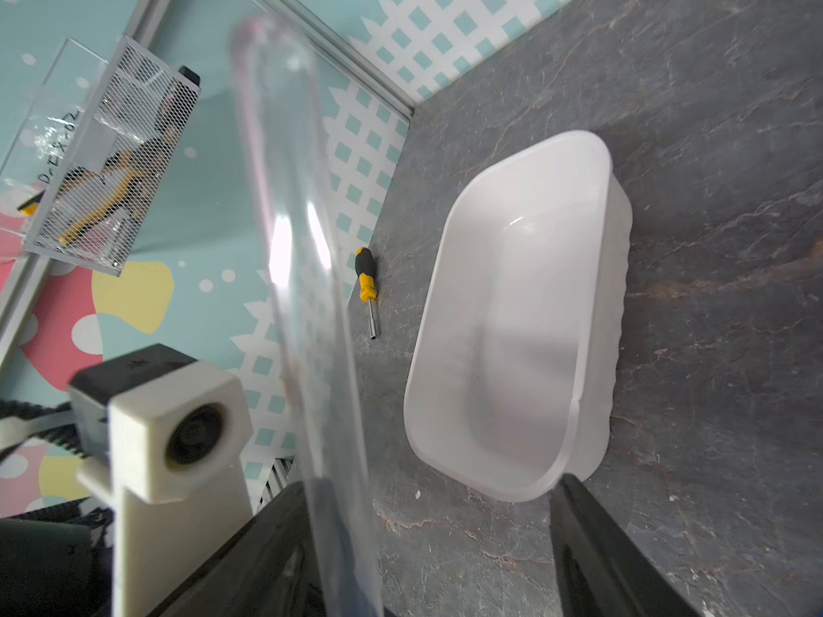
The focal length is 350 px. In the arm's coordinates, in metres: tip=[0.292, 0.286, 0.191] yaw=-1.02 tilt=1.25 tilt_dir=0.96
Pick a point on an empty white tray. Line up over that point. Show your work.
Empty white tray: pixel (594, 273)
Spot straight below the gripper: (686, 538)
Error right in the image ≈ 0.018 m, after correcting for the viewing angle (in raw pixels, the point is left of the landing spot)
Error up in the image ≈ 0.124 m
Image right, in the arm's axes = (cos(yaw), sin(yaw)) = (cos(-1.02), sin(-1.02)) = (0.523, -0.852)
Image up, in the arm's axes = (-sin(yaw), cos(yaw)) = (0.852, 0.523)
Move = error right × image right + error up × image up = 0.018 × (0.523, -0.852) + 0.124 × (0.852, 0.523) = (0.115, 0.050) m
Goal = tip + move = (0.292, 0.286) + (0.115, 0.050) = (0.407, 0.336) m
Length of the move = √(0.115² + 0.050²) = 0.125 m
Lined up before moving (within 0.02 m)? 0.125 ≥ 0.02, so no
